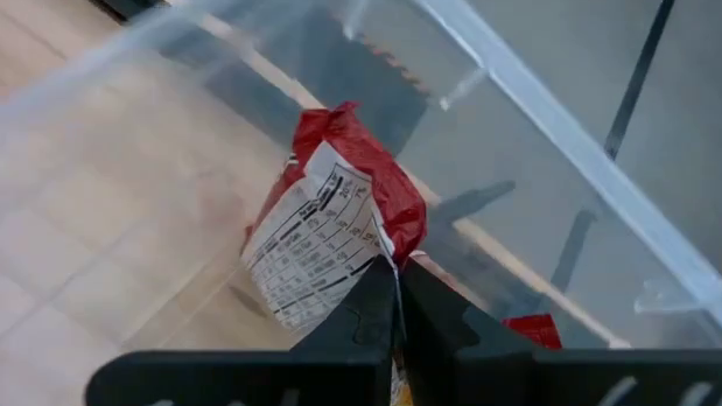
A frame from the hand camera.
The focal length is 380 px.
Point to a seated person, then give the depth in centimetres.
I can't tell, because I don't see any seated person.
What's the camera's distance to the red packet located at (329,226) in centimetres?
roughly 11.6 centimeters
